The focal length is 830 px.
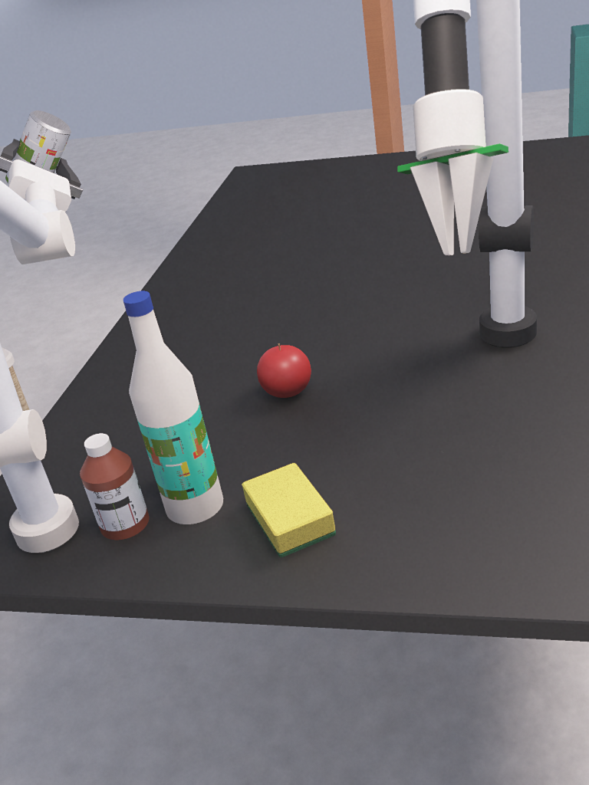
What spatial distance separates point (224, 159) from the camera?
477.9 centimetres

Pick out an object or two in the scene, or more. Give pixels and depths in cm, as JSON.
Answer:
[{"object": "can", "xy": [43, 141], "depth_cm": 128.4}, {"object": "bottle", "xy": [113, 489], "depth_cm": 100.0}]

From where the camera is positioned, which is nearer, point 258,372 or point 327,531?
point 327,531

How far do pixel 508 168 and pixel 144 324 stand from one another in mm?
550

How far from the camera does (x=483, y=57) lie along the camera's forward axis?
103.6 centimetres

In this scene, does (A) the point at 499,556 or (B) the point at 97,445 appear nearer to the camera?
(A) the point at 499,556

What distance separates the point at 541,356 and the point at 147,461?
0.603m

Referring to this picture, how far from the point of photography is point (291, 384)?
121.8 centimetres

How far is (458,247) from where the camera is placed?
1.622 metres

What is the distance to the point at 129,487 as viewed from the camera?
3.329 feet

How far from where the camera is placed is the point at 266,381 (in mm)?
1224

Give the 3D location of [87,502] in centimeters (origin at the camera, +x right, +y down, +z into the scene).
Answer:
(-27.9, 14.8, 111.6)

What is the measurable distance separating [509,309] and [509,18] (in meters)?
0.426

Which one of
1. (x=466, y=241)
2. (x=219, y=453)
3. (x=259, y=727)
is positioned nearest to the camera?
(x=466, y=241)

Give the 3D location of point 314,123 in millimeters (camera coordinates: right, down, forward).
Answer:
(126, -1666, 5135)

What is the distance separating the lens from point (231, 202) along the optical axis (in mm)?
2041

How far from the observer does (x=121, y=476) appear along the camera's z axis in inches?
39.39

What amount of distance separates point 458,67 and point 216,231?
3.882 feet
